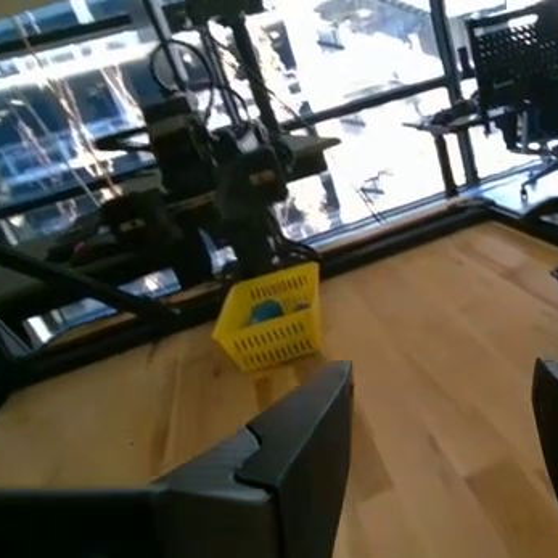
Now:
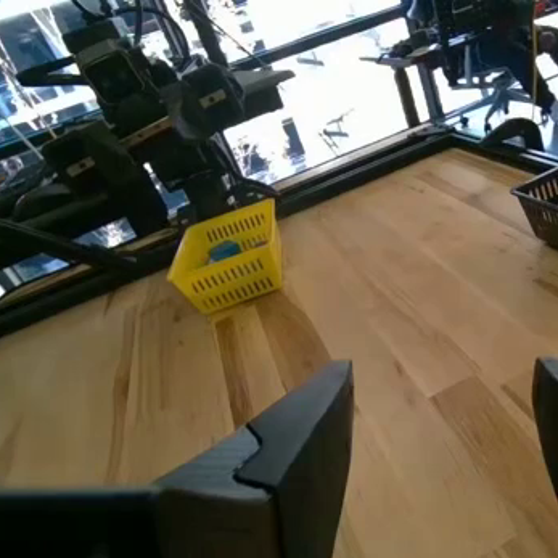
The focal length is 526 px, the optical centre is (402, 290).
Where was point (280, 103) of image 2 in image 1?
[325, 167]
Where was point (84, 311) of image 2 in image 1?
[128, 359]
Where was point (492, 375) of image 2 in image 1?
[527, 458]
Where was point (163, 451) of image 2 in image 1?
hidden
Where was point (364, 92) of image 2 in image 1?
[403, 155]
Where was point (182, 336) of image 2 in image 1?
[221, 393]
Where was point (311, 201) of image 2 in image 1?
[351, 265]
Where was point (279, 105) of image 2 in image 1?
[323, 168]
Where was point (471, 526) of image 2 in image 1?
out of view
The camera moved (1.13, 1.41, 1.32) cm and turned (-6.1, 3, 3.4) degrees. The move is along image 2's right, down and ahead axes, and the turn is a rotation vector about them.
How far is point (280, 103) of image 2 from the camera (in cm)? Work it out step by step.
Same point in image 1: (325, 167)
Lens distortion: small
Without the rotation = (325, 167) rotated by (6.1, -3, -3.4) degrees = (285, 111)
Parallax in y = 111 - 103 = 8 px, too small to triangulate
Estimated depth ≈ 108.6 cm
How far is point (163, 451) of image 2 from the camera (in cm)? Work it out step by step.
Same point in image 1: hidden, so can't triangulate
Estimated depth ≈ 38.9 cm
